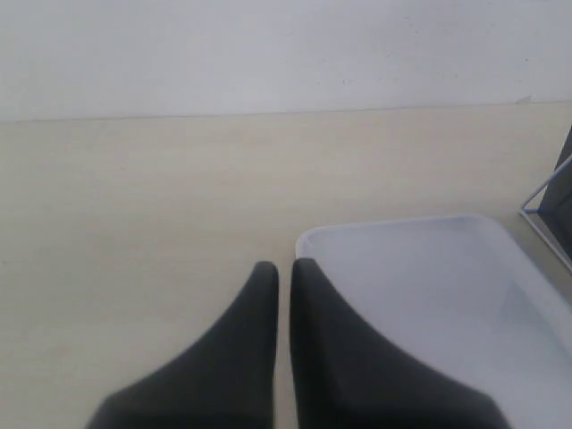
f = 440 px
> Looking at this photo, what's the depth of point column 155, row 211? Round it.
48 centimeters
> Is point column 161, row 326 nearer than 60 centimeters to the camera or not? Yes or no?
Yes
> Tell me the distance from the viewpoint to point column 402, row 250. Round it.
40 centimeters
